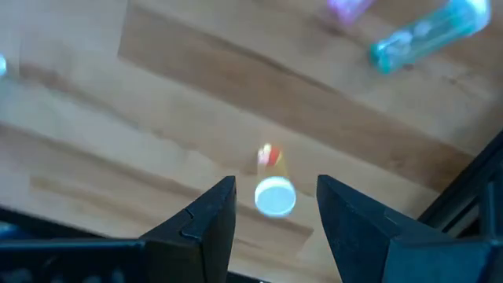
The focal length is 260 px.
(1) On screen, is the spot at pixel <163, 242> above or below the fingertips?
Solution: In the photo, the spot at pixel <163, 242> is below the fingertips.
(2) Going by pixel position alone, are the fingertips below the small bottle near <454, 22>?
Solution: Yes.
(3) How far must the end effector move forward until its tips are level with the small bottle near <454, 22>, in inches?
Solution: About 3.4 inches along the axis.
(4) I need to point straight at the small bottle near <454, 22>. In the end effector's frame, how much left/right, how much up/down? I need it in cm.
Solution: Move the gripper 11.9 centimetres right and 7.1 centimetres up.
